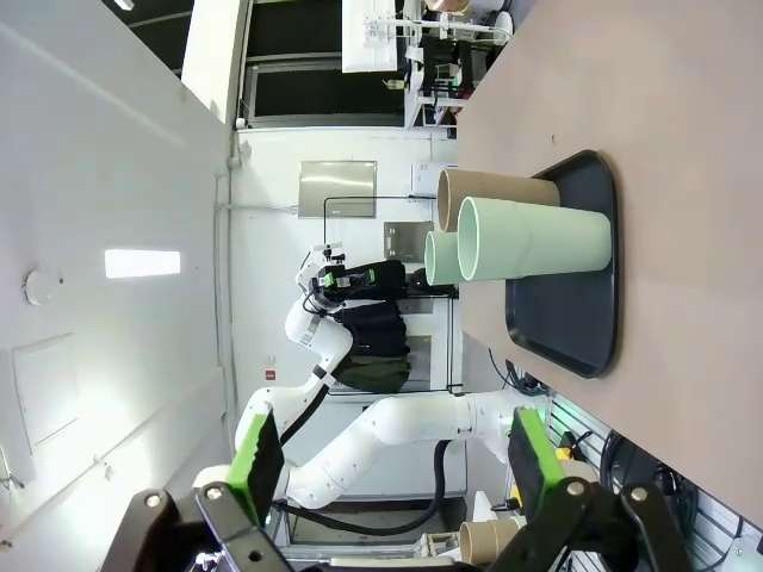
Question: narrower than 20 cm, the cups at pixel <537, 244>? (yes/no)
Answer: yes

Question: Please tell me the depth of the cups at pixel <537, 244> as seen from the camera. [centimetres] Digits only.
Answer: 40.2

